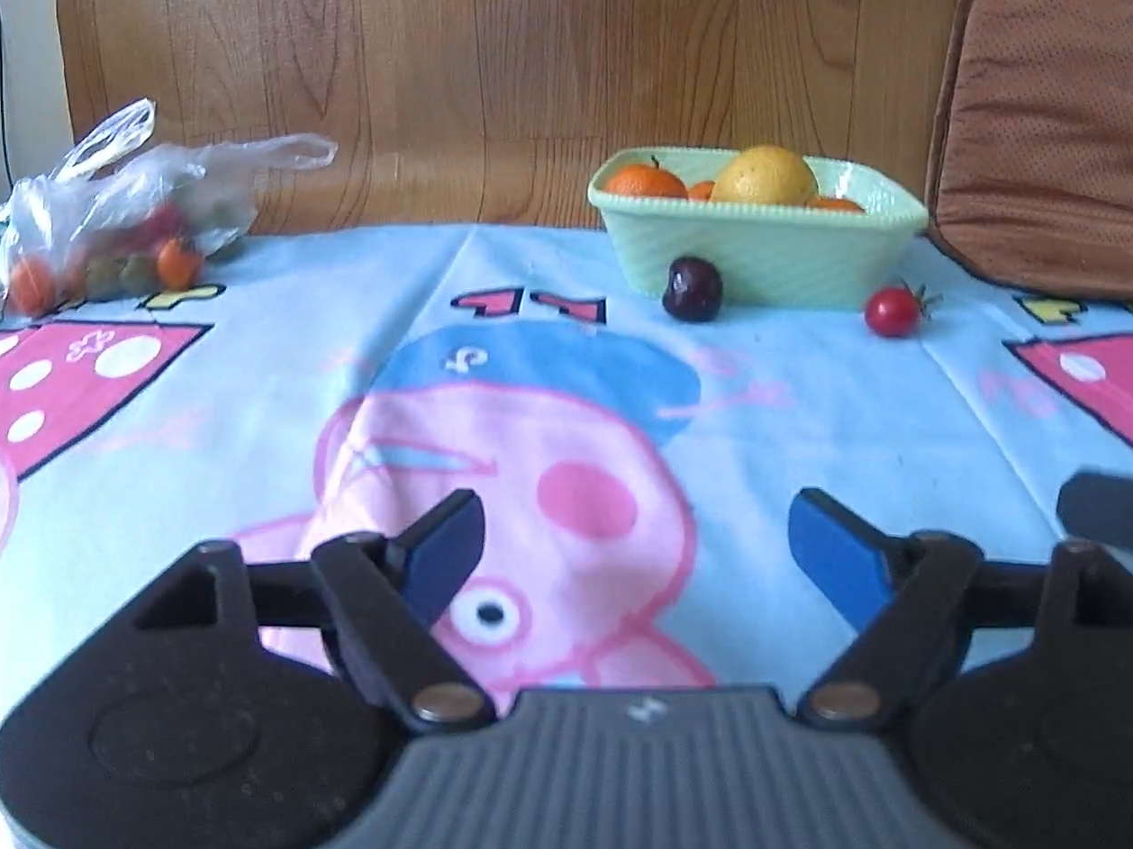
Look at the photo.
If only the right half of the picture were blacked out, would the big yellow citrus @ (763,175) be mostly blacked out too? yes
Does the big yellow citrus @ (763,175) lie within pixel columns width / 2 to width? yes
